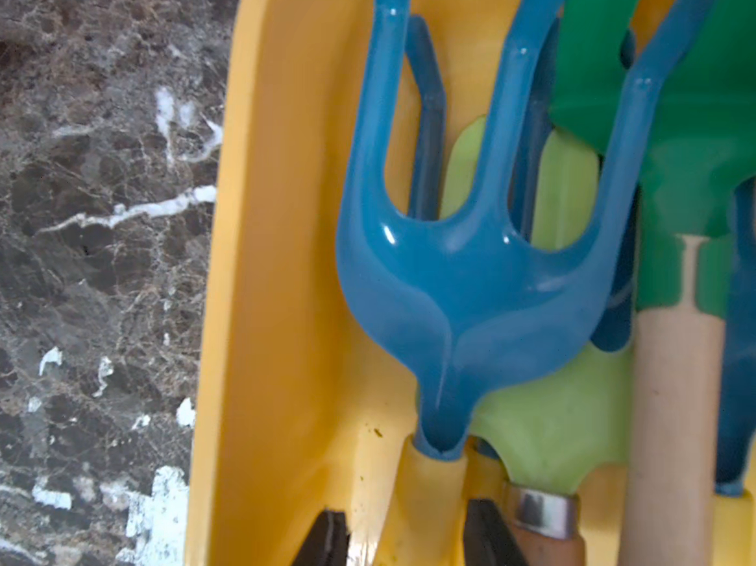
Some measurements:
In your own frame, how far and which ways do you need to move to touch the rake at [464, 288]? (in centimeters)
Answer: right by 1.6 centimeters / up by 4.1 centimeters / forward by 3.1 centimeters
